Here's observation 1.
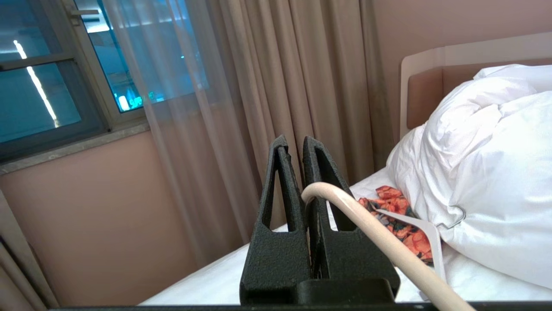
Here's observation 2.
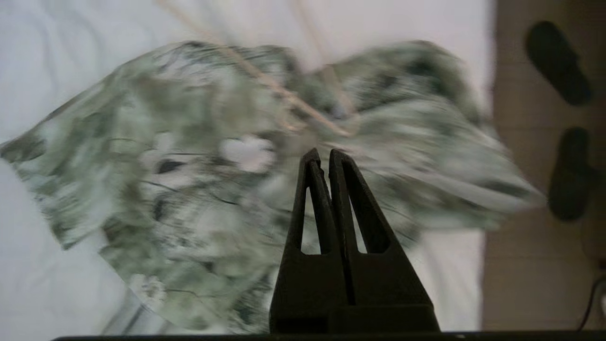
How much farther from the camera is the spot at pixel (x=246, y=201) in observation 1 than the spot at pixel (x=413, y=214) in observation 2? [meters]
1.59 metres
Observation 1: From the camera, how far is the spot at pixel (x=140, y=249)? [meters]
1.57 metres
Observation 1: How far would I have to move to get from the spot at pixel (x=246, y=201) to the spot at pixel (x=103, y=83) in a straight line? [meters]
1.08 metres
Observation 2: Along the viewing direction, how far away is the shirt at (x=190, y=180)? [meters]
0.27 metres
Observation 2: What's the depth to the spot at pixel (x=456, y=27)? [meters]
0.34 metres
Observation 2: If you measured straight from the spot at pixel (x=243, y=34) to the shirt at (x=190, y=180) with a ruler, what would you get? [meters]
0.18 metres
